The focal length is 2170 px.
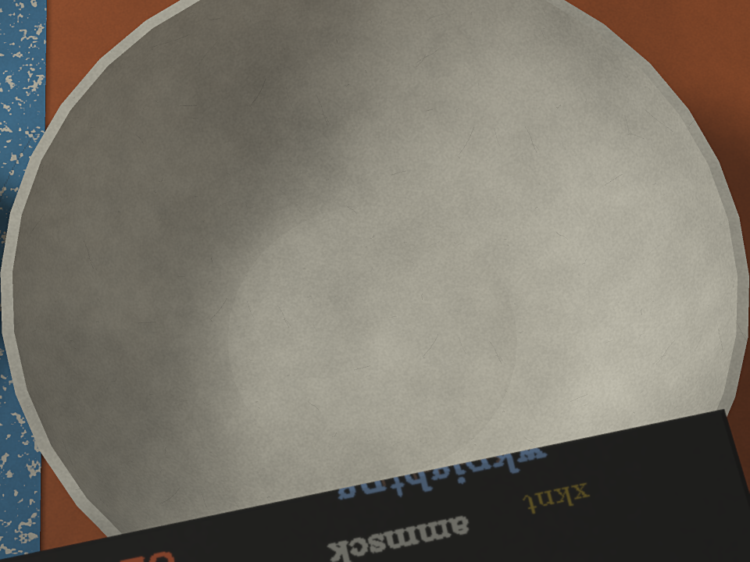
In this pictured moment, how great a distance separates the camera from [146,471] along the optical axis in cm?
55.9

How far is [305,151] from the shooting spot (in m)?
0.608

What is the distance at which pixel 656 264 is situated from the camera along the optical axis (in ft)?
1.903

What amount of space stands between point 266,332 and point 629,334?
98mm

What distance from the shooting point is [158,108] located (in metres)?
0.589

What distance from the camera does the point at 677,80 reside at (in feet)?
2.062

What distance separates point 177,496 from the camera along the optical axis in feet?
1.833

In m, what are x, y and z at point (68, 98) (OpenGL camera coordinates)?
(-0.080, 0.048, -0.567)

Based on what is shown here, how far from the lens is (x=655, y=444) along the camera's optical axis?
10.84 inches

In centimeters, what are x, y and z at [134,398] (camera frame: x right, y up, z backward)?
(-6.3, -3.1, -57.2)

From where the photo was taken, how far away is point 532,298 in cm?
59.7

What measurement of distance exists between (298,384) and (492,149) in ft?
0.283

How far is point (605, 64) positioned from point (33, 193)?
15.5 centimetres

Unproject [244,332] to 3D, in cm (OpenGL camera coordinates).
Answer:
(-3.5, -1.4, -59.2)

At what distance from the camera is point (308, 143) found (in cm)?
60.8

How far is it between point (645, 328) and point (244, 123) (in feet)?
0.408

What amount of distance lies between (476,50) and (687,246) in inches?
3.20

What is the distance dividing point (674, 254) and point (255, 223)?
11.6 centimetres
